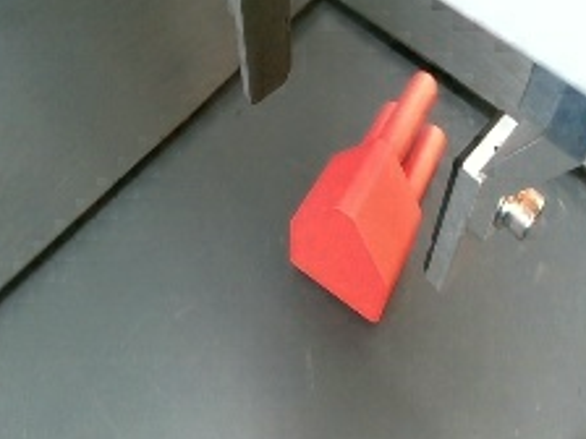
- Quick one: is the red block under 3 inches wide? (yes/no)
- yes
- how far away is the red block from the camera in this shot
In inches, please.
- The red block has a depth from the camera of 6.9 inches.
